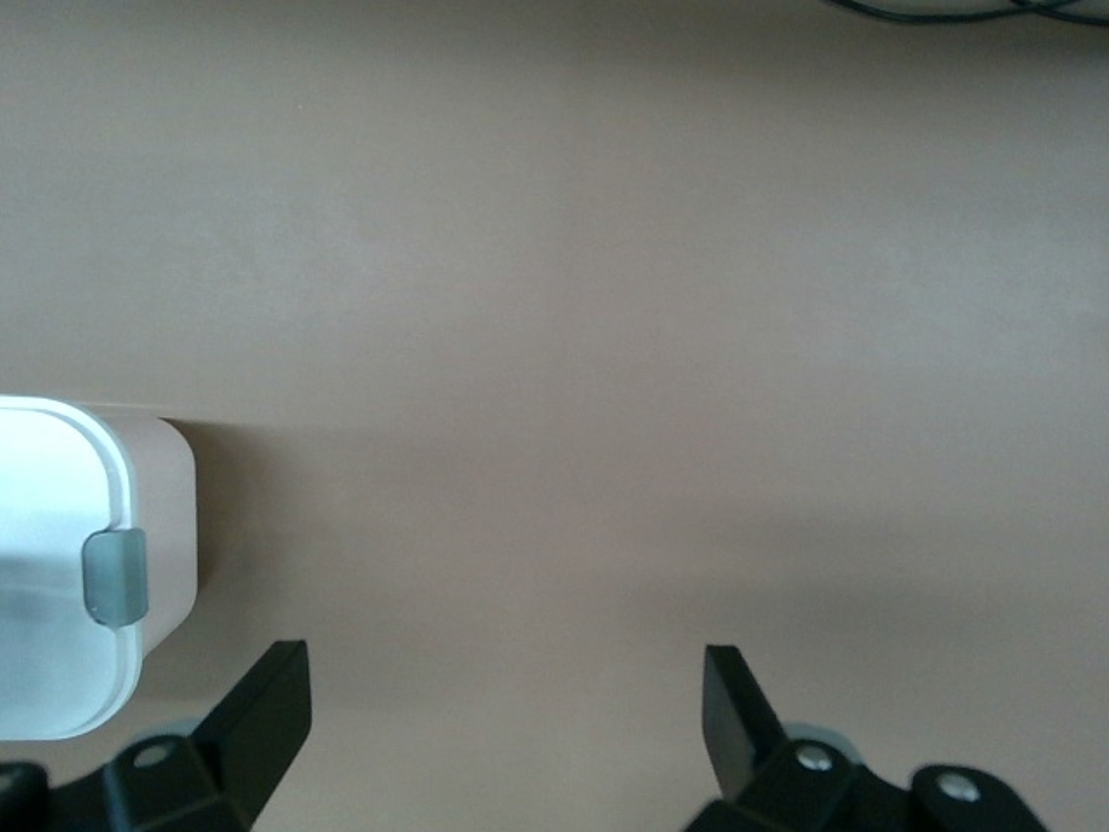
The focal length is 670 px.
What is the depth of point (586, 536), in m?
0.599
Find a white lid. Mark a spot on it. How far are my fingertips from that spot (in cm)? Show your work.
Where the fingertips would meet: at (514, 663), depth ~ 16.4 cm
White lid: at (71, 546), depth ~ 44.3 cm
Ahead = object depth - fingertip depth = 44.3 - 16.4 = 27.9 cm
Right of the fingertips ~ -31.4 cm
Down from the fingertips ~ 2.6 cm
Straight-line distance = sqrt(ahead**2 + right**2 + down**2) = sqrt(27.9**2 + (-31.4)**2 + 2.6**2) = 42.1 cm
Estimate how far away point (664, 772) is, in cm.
62.0
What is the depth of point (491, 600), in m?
0.604
